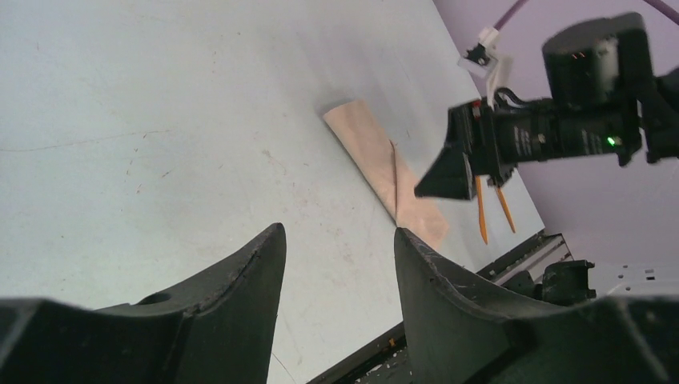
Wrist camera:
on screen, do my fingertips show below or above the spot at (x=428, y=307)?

above

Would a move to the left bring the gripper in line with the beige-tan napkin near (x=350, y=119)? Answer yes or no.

no

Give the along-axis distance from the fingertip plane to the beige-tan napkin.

355 millimetres

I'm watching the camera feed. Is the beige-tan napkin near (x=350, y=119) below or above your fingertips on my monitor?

above

